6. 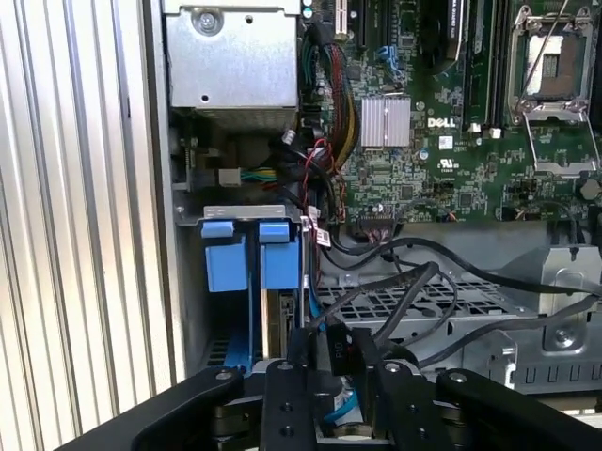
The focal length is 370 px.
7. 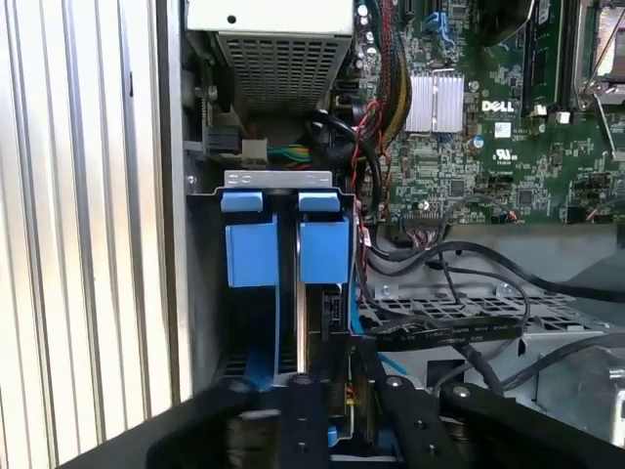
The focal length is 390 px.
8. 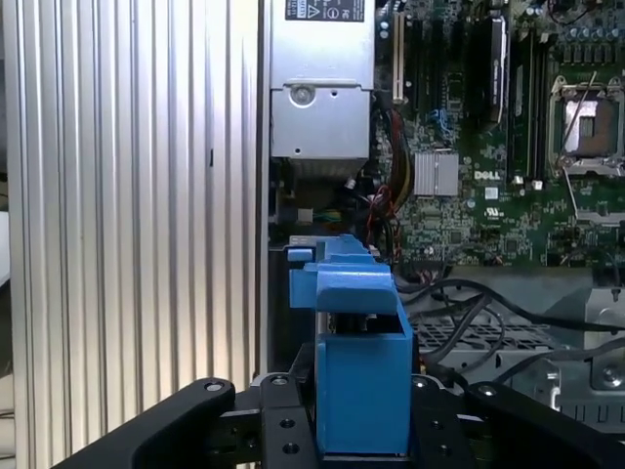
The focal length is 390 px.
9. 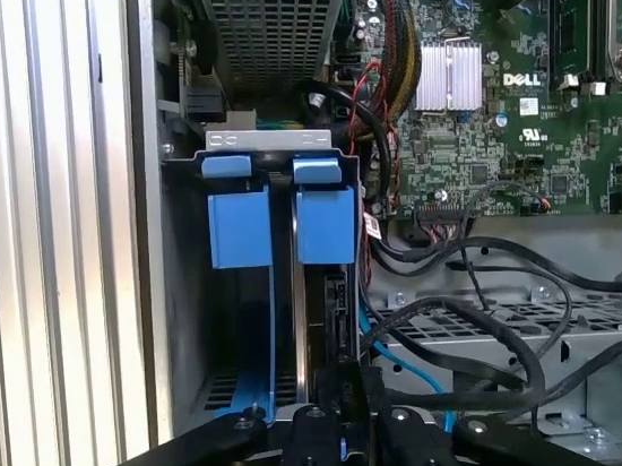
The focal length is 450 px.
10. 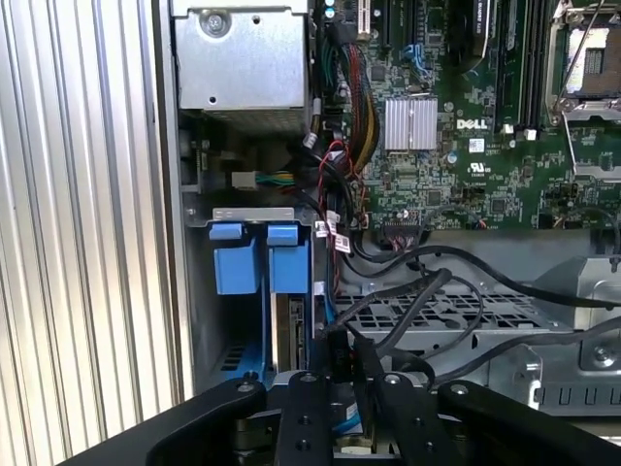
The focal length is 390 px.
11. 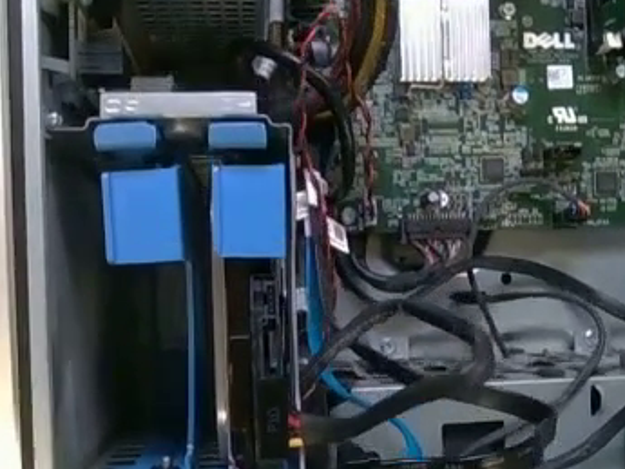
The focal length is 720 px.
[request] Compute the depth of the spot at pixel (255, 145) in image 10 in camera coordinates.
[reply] 330 millimeters.
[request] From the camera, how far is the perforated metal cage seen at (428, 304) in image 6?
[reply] 312 millimeters.
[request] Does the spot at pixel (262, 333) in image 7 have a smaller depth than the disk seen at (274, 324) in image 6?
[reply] No.
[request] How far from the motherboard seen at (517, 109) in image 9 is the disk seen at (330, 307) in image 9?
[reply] 223 millimeters.
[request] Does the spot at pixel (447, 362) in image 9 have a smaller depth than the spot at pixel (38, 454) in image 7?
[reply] Yes.
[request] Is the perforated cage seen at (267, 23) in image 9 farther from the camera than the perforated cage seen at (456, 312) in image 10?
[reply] No.
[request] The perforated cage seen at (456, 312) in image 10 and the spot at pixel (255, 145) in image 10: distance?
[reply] 218 millimeters.
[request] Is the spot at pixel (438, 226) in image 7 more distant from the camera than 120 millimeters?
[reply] Yes.
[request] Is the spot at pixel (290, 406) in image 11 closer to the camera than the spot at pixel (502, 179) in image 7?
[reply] Yes.
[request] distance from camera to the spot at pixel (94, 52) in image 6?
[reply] 324 millimeters.
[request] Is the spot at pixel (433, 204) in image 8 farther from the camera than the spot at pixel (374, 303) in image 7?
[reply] Yes.
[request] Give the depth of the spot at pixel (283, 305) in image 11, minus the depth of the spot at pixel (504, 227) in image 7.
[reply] -115 millimeters.
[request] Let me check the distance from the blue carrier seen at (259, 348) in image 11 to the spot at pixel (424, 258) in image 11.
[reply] 155 millimeters.
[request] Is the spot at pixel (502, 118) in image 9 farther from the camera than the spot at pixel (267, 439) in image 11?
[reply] Yes.
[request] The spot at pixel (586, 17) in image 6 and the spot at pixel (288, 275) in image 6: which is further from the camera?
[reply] The spot at pixel (586, 17) in image 6.
